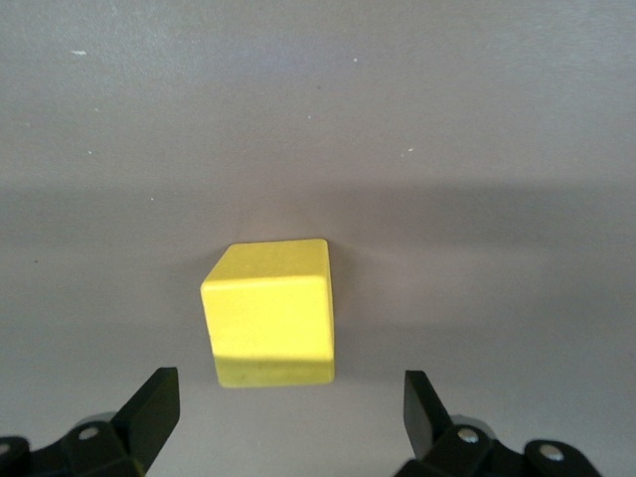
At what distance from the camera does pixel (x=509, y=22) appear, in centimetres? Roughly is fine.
16 centimetres
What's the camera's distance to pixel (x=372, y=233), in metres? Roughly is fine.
0.19 metres
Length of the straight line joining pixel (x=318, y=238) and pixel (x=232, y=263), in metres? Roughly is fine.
0.05 metres
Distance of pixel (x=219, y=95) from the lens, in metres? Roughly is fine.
0.17 metres
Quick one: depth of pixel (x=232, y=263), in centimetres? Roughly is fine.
17 centimetres
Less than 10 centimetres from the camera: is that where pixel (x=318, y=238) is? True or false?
false
